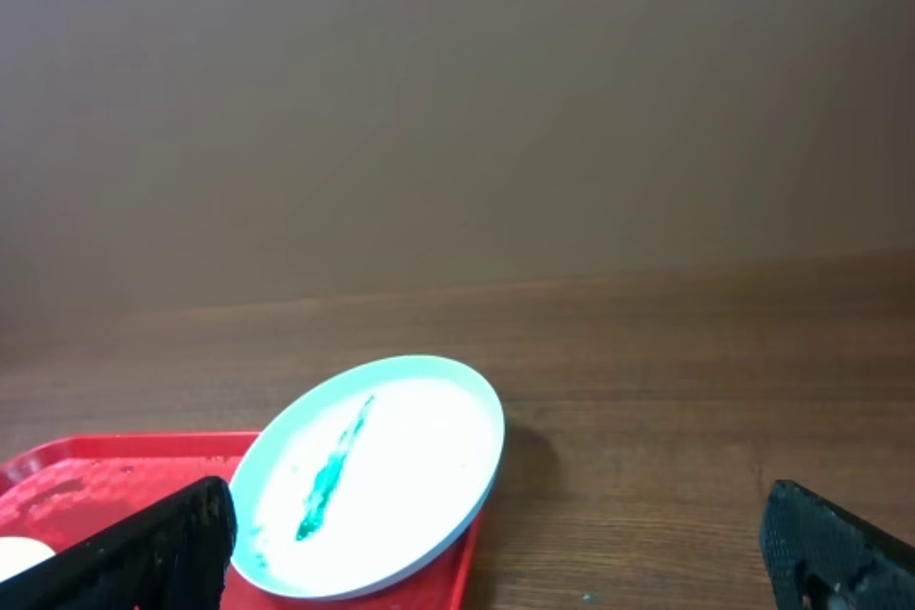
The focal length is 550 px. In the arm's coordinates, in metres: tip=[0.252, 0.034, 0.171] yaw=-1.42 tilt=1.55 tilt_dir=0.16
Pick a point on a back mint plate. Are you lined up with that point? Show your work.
Back mint plate: pixel (377, 471)
Where the gripper would land if lowered straight down: below the picture
Gap right in the picture ~ -0.107 m
Gap up in the picture ~ 0.200 m
Picture right, in the arm's axes = (cos(yaw), sin(yaw)) = (cos(-1.42), sin(-1.42)) = (0.150, -0.989)
Picture up, in the arm's axes = (-sin(yaw), cos(yaw)) = (0.989, 0.150)
Move = gap right * picture right + gap up * picture up = -0.107 * (0.150, -0.989) + 0.200 * (0.989, 0.150) = (0.182, 0.136) m
Target = tip + move = (0.252, 0.034) + (0.182, 0.136) = (0.434, 0.170) m
Length of the move = sqrt(0.182**2 + 0.136**2) = 0.227 m
Lined up (within 0.02 m)? 0.227 >= 0.02, so no
